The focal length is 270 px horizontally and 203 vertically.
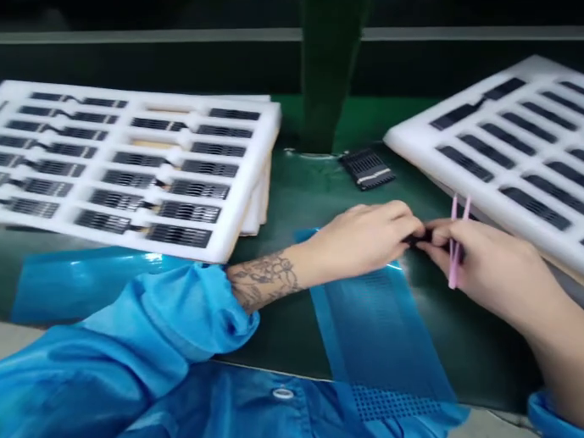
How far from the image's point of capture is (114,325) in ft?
0.765

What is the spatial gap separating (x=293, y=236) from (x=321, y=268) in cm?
9.4

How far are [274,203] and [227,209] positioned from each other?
0.340ft

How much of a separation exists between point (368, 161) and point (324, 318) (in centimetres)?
25.7

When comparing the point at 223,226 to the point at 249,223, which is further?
the point at 249,223

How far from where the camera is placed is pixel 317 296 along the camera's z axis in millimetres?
323

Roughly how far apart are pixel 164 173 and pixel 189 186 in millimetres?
37

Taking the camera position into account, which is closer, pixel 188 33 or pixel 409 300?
pixel 409 300

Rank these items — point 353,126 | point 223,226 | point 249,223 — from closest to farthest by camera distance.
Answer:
point 223,226
point 249,223
point 353,126

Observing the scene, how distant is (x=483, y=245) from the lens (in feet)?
0.823

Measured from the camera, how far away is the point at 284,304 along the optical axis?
33.3cm

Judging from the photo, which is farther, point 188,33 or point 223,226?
point 188,33

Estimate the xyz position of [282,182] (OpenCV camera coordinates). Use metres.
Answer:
(-0.015, -0.069, 0.370)

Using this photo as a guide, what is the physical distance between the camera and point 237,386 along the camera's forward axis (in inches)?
10.87

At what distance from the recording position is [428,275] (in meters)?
0.344

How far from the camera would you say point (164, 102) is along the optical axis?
1.045 feet

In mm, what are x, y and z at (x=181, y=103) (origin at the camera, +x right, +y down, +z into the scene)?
(-142, -196, 316)

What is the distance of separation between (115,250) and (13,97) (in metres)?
0.323

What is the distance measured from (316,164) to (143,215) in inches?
9.46

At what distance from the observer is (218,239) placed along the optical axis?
262mm

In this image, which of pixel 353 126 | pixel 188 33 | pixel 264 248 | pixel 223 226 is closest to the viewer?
pixel 223 226

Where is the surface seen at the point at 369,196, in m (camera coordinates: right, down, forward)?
(0.101, -0.040, 0.361)

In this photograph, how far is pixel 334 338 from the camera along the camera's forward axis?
0.311 m
